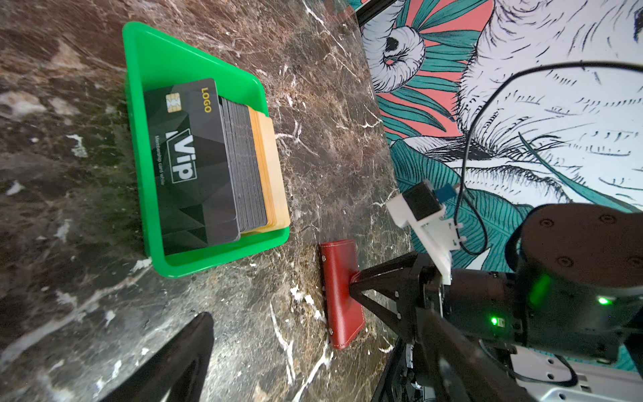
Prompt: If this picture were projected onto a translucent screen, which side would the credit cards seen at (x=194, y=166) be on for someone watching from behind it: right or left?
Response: right

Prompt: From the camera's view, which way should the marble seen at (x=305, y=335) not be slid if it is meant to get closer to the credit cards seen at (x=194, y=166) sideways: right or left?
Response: right

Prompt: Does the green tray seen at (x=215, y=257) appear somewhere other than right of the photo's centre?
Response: yes

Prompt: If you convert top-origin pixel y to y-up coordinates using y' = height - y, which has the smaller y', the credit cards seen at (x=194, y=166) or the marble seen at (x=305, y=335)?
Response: the marble

